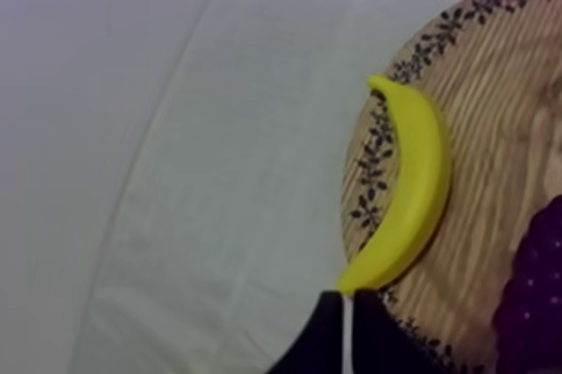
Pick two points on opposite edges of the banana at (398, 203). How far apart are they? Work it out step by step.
Actual span ~ 14.2 cm
Endpoints: (386, 283), (416, 88)
Span in the image = sqrt((416 - 386)**2 + (283 - 88)**2) = 197 px
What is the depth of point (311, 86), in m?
0.398
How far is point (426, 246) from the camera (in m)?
0.318
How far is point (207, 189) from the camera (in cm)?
43.8
